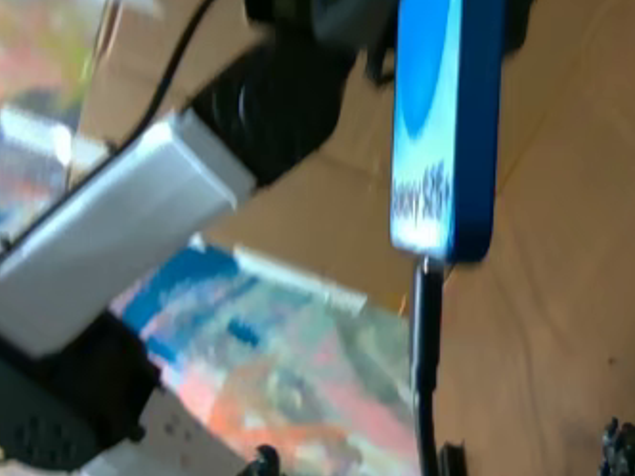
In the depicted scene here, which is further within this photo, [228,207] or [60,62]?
[60,62]

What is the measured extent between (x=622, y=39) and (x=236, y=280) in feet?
2.293

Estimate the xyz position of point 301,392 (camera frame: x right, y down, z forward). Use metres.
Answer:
(-0.027, 0.288, 1.164)

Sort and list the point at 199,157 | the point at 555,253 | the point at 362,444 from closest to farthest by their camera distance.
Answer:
the point at 199,157, the point at 555,253, the point at 362,444

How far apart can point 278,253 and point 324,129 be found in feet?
2.357

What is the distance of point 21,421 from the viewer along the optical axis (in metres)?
0.381

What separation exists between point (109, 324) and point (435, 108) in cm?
35.1

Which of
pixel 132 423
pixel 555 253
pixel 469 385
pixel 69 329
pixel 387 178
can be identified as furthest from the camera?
pixel 387 178

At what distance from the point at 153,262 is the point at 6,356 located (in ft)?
0.325

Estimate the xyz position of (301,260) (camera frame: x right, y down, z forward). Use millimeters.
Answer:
(-22, 38, 1024)

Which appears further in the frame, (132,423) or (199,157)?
(132,423)

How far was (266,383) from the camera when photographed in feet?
3.811

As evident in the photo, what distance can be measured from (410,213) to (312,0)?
117 mm

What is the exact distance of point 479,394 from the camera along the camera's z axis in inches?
27.64

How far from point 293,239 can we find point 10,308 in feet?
2.145

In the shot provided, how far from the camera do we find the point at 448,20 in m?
0.109

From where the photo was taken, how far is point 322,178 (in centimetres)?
95.7

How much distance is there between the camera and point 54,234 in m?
0.347

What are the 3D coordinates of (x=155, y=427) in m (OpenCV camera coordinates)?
(-0.105, 0.126, 0.430)

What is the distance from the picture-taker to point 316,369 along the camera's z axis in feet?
3.742

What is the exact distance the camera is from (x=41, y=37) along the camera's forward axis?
0.978 meters

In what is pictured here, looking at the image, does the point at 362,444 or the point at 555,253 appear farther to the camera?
the point at 362,444

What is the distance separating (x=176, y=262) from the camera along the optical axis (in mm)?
1088
